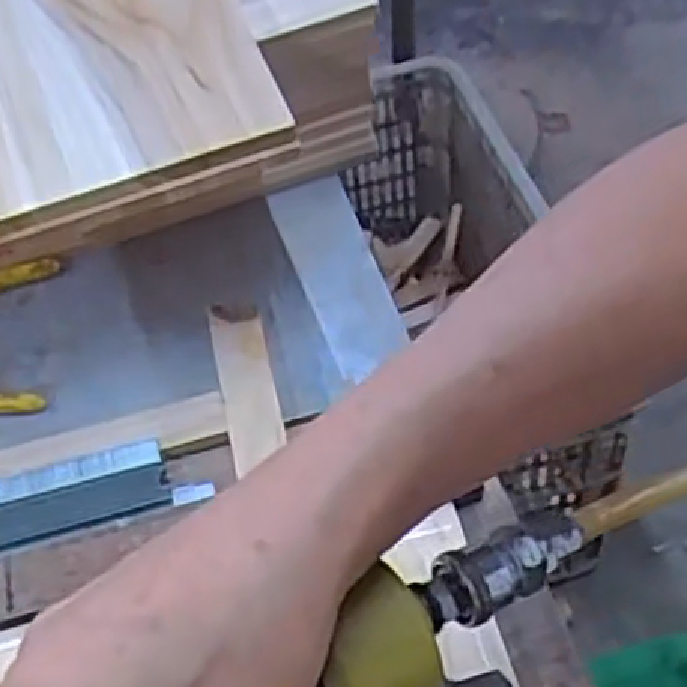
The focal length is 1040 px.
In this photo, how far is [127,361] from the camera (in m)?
0.554

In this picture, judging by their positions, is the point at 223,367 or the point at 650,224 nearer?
the point at 650,224

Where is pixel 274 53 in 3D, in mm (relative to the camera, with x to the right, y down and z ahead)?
(-37, -155, 570)

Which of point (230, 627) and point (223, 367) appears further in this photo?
point (223, 367)

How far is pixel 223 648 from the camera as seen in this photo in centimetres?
24.1

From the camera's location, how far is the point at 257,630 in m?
0.244

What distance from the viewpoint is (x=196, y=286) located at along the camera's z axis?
0.592 meters

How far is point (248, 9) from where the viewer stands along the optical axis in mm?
583

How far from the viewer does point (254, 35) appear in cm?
56.7

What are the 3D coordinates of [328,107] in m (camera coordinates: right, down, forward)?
(-0.009, -0.137, 0.622)

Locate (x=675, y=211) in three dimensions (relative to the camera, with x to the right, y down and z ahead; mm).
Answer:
(101, -40, 328)

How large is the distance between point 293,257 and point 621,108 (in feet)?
4.347

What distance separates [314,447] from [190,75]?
1.008ft

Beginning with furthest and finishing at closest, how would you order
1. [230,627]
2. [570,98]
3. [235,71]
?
[570,98], [235,71], [230,627]

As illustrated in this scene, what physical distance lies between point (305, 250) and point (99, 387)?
14.6cm

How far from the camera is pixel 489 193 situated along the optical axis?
140.1 centimetres

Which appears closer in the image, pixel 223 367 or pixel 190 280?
pixel 223 367

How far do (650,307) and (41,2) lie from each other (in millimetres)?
407

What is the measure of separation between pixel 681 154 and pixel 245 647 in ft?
0.717

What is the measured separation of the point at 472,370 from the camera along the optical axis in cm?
28.6

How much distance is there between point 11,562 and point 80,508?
4.2 cm

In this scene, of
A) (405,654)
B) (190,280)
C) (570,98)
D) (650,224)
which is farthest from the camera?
(570,98)

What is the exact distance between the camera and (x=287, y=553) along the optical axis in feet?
0.813
